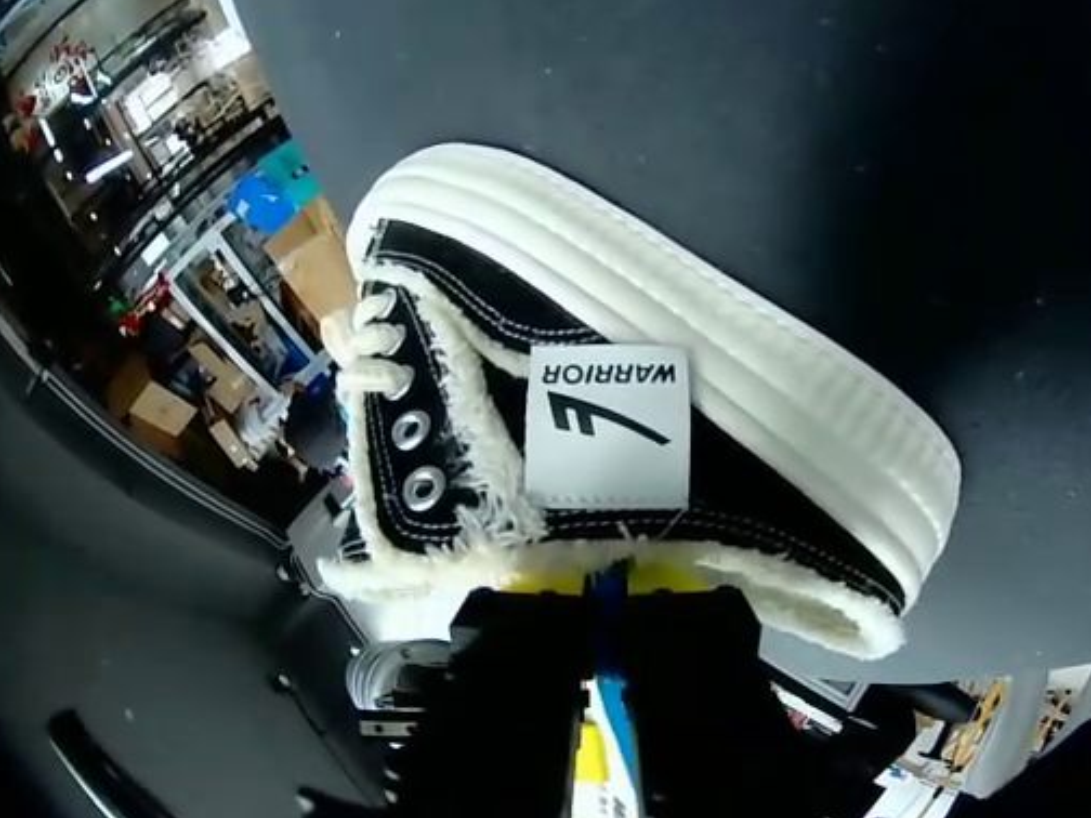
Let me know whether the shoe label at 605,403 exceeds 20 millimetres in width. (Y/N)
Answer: Y
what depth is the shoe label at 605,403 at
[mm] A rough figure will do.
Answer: 96 millimetres
